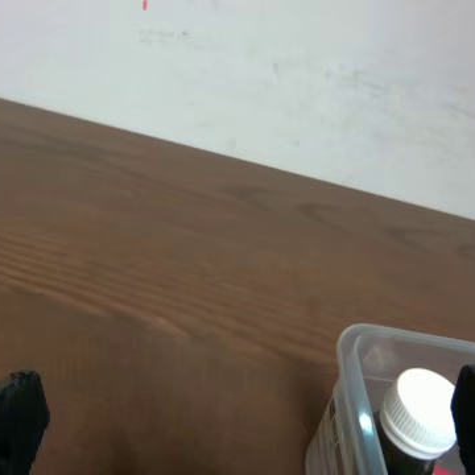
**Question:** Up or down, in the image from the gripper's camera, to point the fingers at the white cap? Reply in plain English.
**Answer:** From the wrist cam's viewpoint, getting the tool on the white cap means going down.

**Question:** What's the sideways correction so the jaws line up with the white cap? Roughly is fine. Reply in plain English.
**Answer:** Measured sideways from the fingers, the position of the white cap is 3 inches right.

